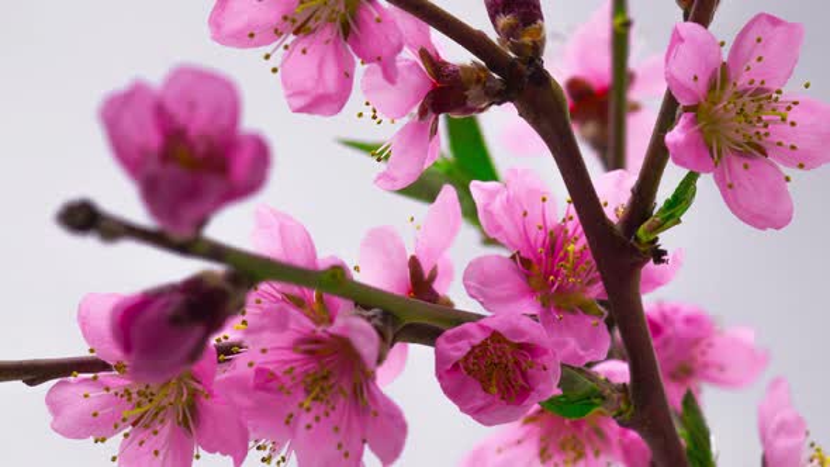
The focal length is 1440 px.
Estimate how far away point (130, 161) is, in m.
0.186
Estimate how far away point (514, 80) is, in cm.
25.7
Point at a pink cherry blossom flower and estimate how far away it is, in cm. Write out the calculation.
Pixel: (549, 262)
Edge pixels: (495, 183), (605, 352)
Span in pixels = √((605 - 495)² + (352 - 183)²) = 202 px
Physical span ≈ 3.9 cm
Depth = focal length × physical span / span in pixels = 1440 × 3.9 / 202 = 27.8 cm
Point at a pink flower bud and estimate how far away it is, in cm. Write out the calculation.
Pixel: (184, 146)
Edge pixels: (132, 85), (231, 200)
Span in pixels = √((231 - 132)² + (200 - 85)²) = 152 px
Physical span ≈ 2.0 cm
Depth = focal length × physical span / span in pixels = 1440 × 2.0 / 152 = 18.9 cm
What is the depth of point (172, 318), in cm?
20.0
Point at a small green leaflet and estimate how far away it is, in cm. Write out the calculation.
Pixel: (670, 210)
Edge pixels: (640, 244), (699, 175)
Span in pixels = √((699 - 640)² + (244 - 175)²) = 91 px
Physical span ≈ 1.6 cm
Depth = focal length × physical span / span in pixels = 1440 × 1.6 / 91 = 25.3 cm
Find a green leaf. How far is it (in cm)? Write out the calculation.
Pixel: (431, 180)
Edge pixels: (341, 139), (477, 211)
Span in pixels = √((477 - 341)² + (211 - 139)²) = 154 px
Physical span ≈ 3.6 cm
Depth = focal length × physical span / span in pixels = 1440 × 3.6 / 154 = 33.7 cm
